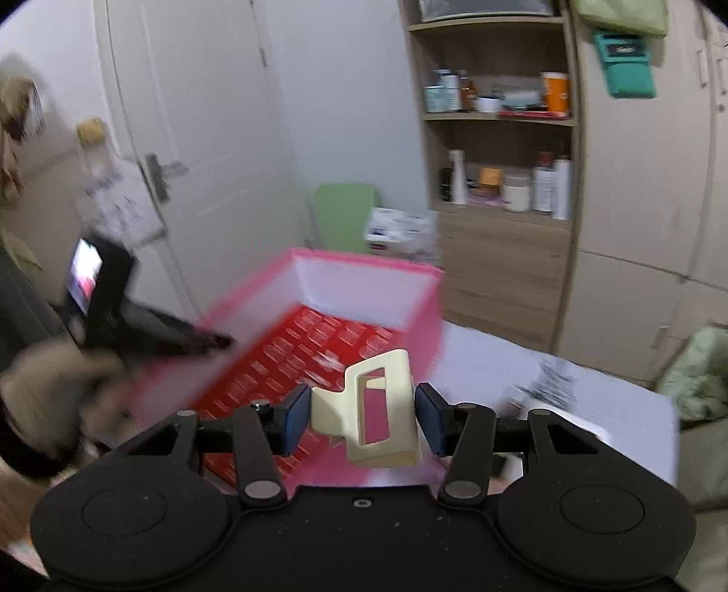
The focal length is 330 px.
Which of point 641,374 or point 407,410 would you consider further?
point 641,374

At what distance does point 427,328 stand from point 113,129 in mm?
1268

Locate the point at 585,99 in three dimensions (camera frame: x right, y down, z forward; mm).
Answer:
(552, -534, 571)

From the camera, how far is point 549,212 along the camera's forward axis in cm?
90.8

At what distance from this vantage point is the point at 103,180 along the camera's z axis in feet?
2.831

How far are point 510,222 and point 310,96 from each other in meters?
1.097

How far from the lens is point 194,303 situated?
1.327m

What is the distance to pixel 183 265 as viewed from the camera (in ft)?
4.074

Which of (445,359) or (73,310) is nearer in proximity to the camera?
(73,310)

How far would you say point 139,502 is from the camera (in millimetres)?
45

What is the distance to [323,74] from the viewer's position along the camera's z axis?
48.53 inches

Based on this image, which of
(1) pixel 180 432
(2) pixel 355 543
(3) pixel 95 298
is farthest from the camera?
(3) pixel 95 298

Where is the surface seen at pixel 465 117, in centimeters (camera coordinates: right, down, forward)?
(30.3, -57.9, 83.4)

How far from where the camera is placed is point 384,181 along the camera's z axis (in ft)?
4.820

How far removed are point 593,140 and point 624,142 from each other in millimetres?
87

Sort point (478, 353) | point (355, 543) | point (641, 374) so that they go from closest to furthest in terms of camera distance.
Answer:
1. point (355, 543)
2. point (478, 353)
3. point (641, 374)

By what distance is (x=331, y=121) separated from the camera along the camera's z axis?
4.562 feet

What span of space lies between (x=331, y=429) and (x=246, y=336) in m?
0.289

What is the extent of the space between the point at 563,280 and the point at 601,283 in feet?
0.428

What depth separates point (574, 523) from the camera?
42mm

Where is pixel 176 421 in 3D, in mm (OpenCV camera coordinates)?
(-51, 29, 81)

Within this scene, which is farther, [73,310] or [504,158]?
[504,158]

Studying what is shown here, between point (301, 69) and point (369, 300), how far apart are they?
56.61 inches
